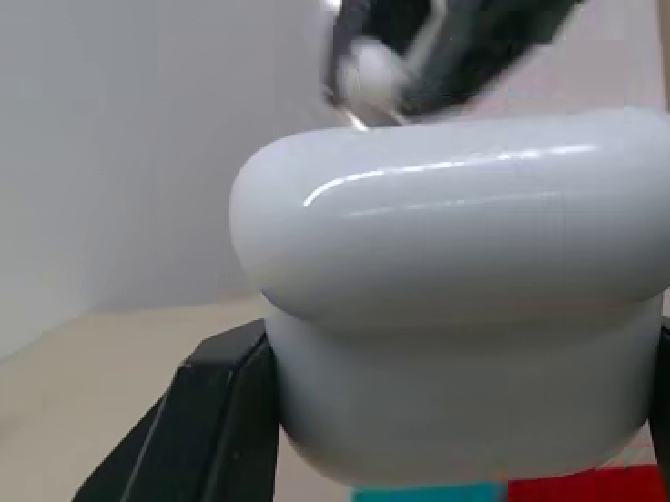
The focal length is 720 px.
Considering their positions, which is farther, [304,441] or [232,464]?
[304,441]

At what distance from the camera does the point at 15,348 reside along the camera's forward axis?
0.814 metres

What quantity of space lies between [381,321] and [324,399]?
0.015 m

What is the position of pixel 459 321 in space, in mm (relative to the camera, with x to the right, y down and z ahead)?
(14, 8, 80)

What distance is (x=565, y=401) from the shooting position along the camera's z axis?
0.281 feet

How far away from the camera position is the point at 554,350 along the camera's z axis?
84 millimetres

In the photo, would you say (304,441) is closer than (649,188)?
No

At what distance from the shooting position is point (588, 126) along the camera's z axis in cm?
7.6

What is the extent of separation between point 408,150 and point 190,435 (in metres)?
0.037

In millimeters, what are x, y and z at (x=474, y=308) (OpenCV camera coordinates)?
(15, 6, 77)

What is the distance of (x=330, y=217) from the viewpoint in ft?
0.246

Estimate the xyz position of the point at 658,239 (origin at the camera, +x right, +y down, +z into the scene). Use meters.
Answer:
(0.033, -0.001, 0.072)

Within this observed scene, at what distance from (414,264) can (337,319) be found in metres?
0.011

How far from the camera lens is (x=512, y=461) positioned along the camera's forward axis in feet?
0.292

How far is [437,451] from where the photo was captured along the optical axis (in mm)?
89

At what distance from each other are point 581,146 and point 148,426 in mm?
53

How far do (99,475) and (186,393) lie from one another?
13mm

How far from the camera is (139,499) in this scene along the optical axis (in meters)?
0.063

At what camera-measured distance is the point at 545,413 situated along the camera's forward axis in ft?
0.283
